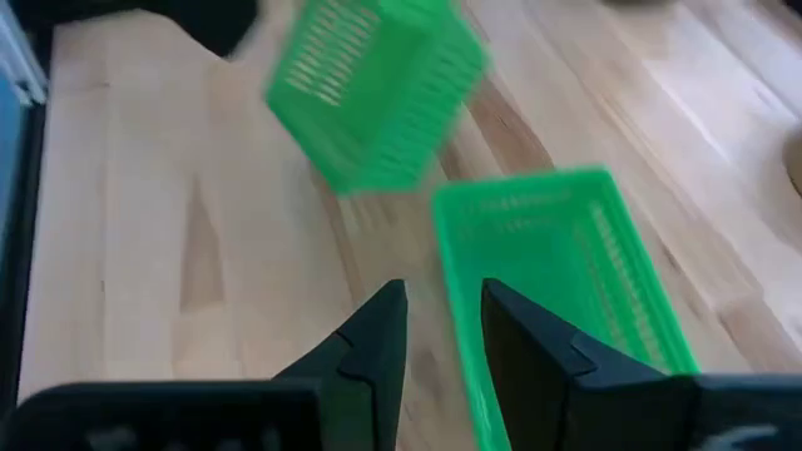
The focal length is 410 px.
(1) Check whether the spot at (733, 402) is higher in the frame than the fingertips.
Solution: No.
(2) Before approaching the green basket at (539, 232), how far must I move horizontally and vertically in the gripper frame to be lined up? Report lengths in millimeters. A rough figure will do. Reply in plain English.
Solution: Go 86 mm right and 52 mm down.
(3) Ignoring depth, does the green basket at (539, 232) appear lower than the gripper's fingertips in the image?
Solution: No.
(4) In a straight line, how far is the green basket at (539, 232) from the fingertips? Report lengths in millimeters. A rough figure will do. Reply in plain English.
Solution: About 207 mm straight-line.
